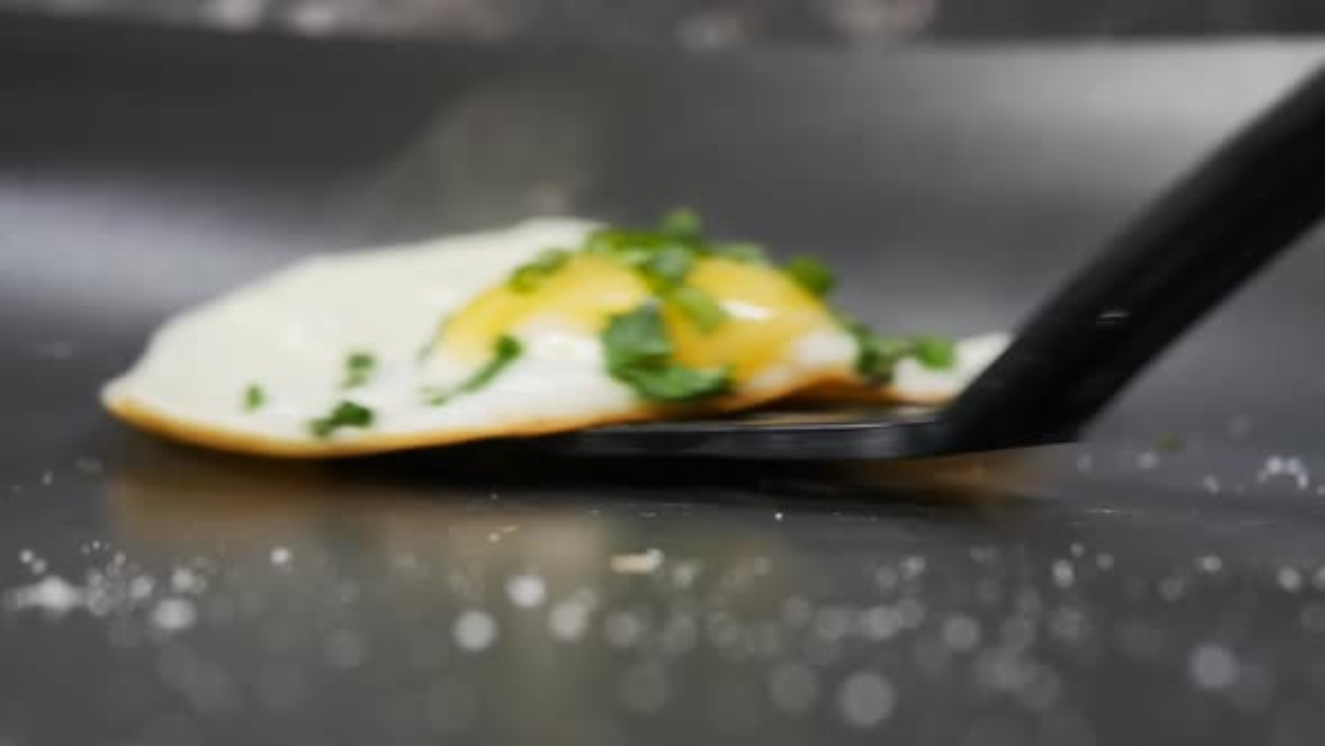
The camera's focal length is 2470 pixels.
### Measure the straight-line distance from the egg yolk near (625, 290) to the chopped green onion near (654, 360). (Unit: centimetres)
1.1 cm.

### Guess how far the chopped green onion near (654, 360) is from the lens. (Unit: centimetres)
27.7 cm.

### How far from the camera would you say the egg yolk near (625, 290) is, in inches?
11.1 in.

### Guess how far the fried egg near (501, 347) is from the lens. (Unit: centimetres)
27.9 cm.

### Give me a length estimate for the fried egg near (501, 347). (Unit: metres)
0.104 m.

